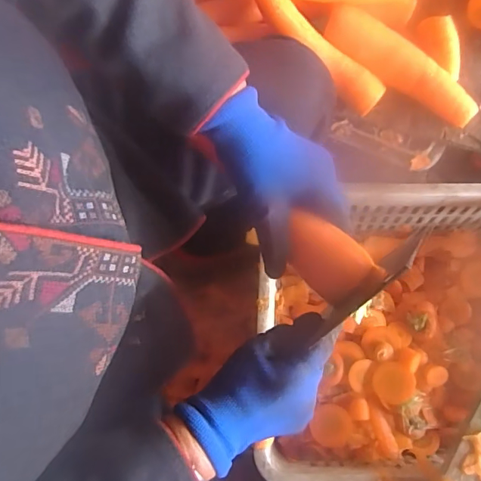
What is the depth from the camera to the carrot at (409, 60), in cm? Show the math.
Edges: (330, 10), (471, 121)
Actual span across the view ~ 21.3 cm
Span in pixels = sqrt((471 - 330)**2 + (121 - 10)**2) = 179 px
Focal length ~ 450 px
Distance from the camera = focal length * actual span / span in pixels = 450 * 21.3 / 179 = 53.5 cm
